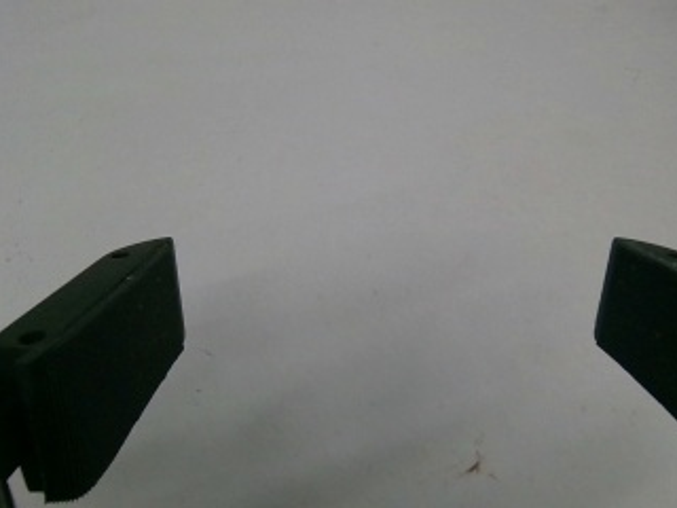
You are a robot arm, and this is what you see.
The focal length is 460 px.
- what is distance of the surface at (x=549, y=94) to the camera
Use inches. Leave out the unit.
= 8.7
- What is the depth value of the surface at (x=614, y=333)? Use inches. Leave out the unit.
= 3.6
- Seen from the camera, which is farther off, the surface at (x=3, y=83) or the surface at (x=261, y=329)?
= surface at (x=3, y=83)
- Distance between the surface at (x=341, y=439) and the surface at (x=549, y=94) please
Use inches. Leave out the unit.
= 7.6
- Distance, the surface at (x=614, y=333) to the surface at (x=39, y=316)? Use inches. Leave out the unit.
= 4.0
